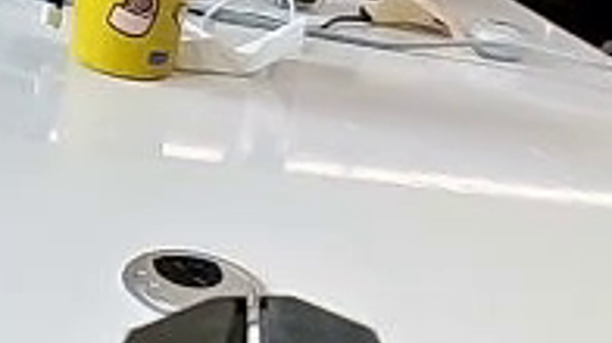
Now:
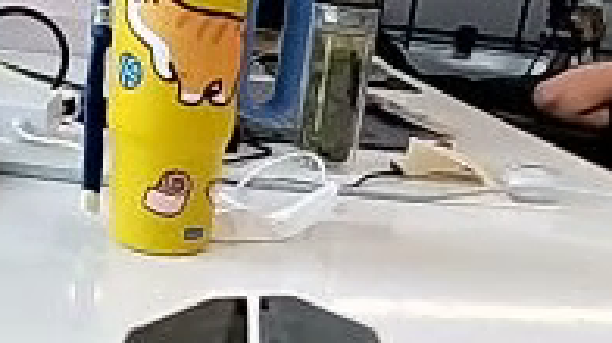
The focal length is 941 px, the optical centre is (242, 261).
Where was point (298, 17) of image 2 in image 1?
out of view
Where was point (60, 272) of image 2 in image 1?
[20, 84]
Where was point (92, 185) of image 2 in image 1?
out of view
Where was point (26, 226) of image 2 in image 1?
out of view
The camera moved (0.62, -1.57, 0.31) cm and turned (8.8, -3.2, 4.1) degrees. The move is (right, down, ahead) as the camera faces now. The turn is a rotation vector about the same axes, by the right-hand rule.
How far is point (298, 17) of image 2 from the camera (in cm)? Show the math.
Same point in image 1: out of view, so can't triangulate
Depth ~ 63.1 cm
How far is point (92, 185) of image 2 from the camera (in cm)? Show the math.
Same point in image 1: out of view, so can't triangulate
Depth ~ 62.2 cm
